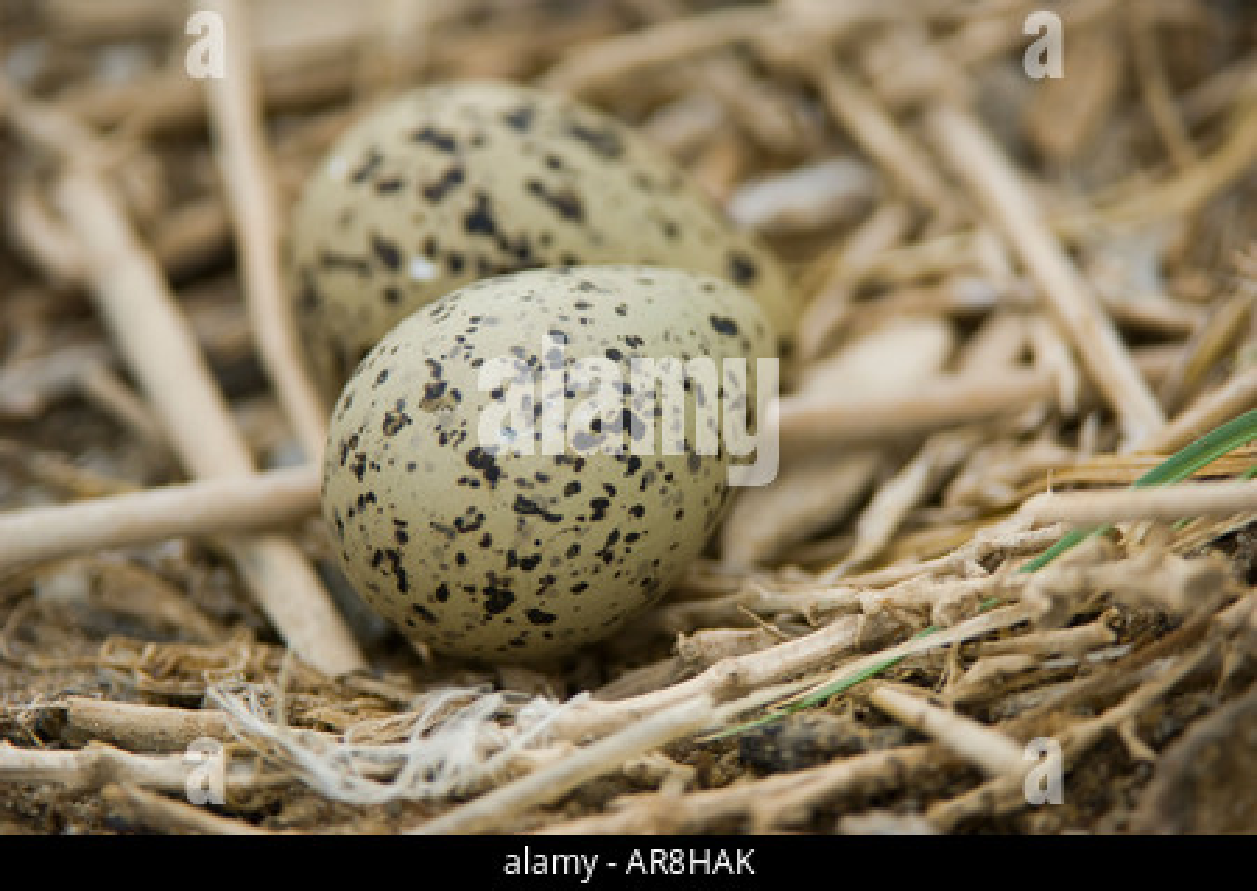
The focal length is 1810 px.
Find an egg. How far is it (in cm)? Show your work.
Location: (493, 210)
Edge pixels: (291, 227), (755, 238)
Size in the image = sqrt((755 - 291)^2 + (238 - 227)^2) = 464 px
Actual size: about 4.3 cm
Distance from the camera = focal length * actual size / size in the image = 1810 * 4.3 / 464 = 16.8 cm
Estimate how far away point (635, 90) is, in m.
0.21
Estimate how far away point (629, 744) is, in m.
0.13
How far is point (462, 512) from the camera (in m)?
0.14
